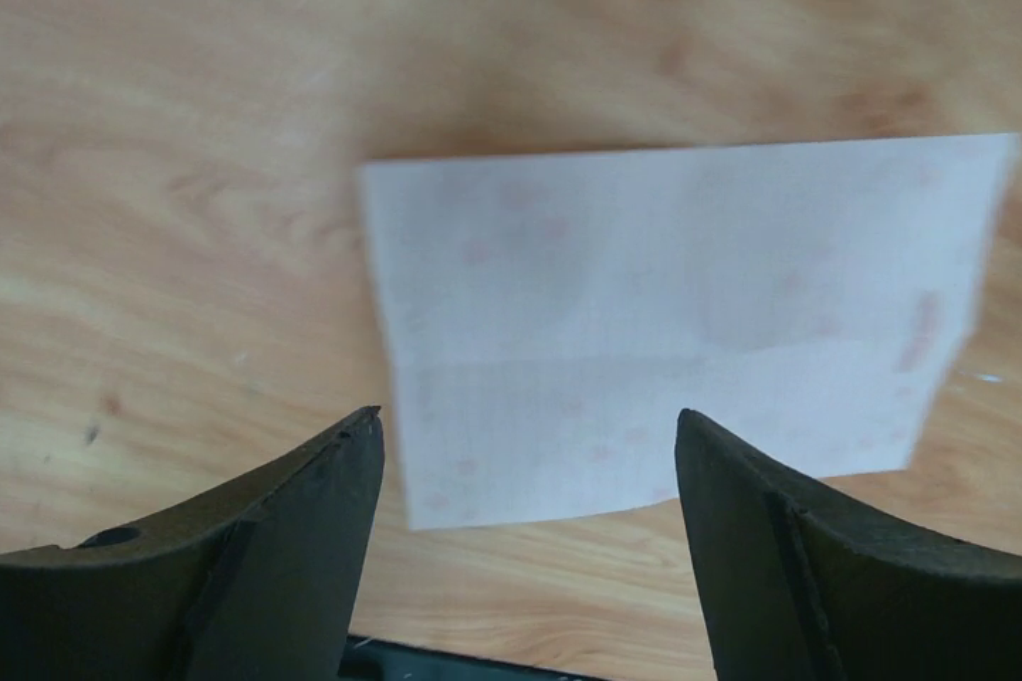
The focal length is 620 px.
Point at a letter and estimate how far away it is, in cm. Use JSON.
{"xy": [673, 298], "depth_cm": 21.1}
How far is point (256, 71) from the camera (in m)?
0.163
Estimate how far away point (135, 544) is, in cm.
6.7
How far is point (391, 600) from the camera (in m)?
0.261
